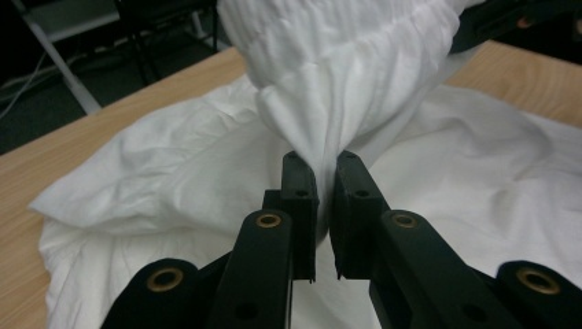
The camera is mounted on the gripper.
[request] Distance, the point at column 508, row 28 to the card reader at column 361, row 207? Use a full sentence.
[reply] No card reader in view, so I can't say.
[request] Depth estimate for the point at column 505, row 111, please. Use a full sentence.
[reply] Seen from the camera, the point at column 505, row 111 lies at a depth of 0.311 m.
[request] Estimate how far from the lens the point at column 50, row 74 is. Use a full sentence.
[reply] Seen from the camera, the point at column 50, row 74 lies at a depth of 1.673 m.
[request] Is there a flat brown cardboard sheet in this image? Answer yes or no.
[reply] No
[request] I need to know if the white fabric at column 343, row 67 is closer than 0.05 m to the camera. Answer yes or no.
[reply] No
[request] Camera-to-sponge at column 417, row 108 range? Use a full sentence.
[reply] No sponge in view, so I can't say.
